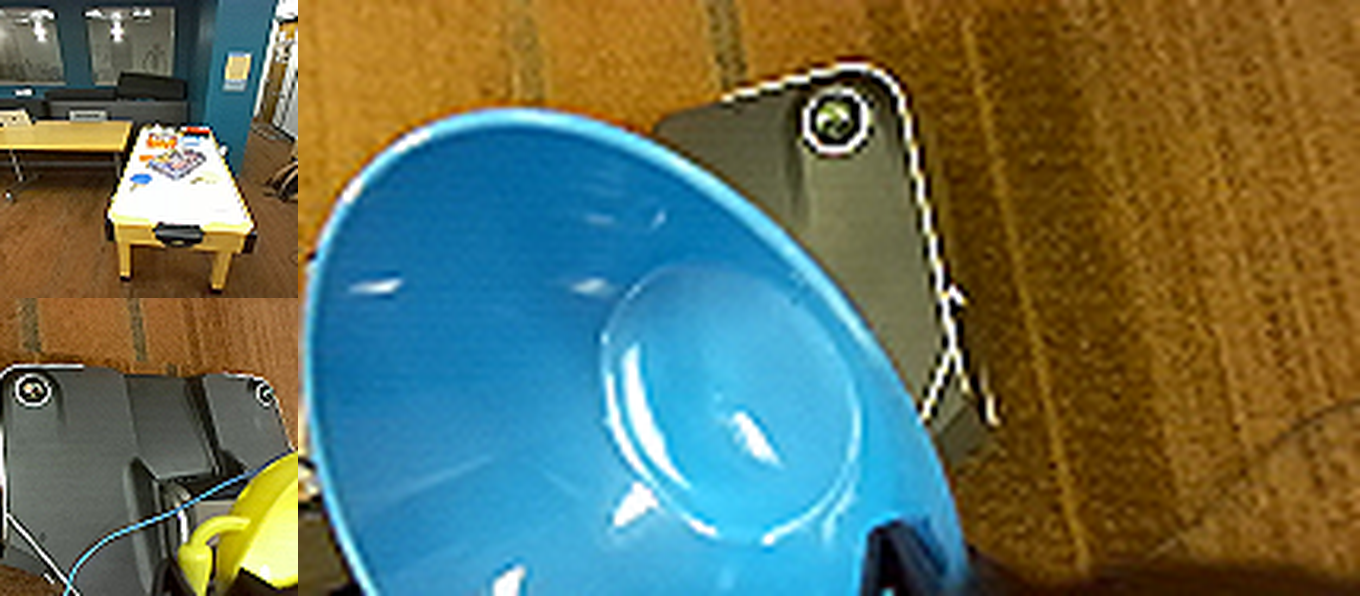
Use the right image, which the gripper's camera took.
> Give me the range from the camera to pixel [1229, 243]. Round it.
64 centimeters.
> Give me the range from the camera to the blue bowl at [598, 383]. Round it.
19 centimeters.
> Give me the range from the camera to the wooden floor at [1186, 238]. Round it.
65 centimeters.
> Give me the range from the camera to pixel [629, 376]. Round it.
18 centimeters.
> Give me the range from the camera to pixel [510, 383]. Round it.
17 centimeters.
